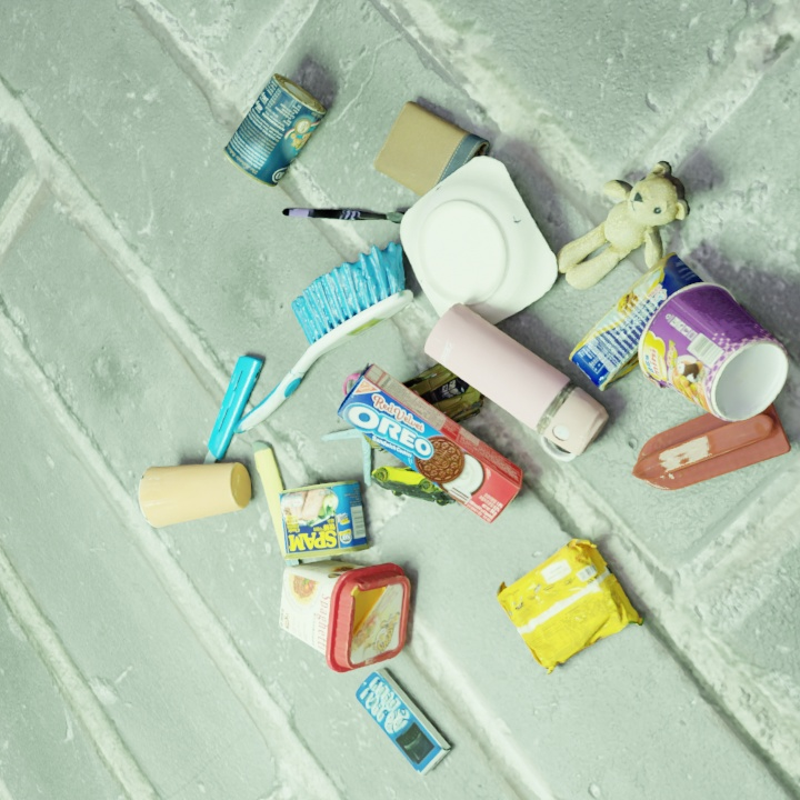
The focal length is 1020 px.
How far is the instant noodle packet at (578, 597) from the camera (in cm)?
106.6
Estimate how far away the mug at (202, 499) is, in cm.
127.9
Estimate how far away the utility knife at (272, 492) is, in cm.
125.9
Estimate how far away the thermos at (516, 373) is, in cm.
106.7
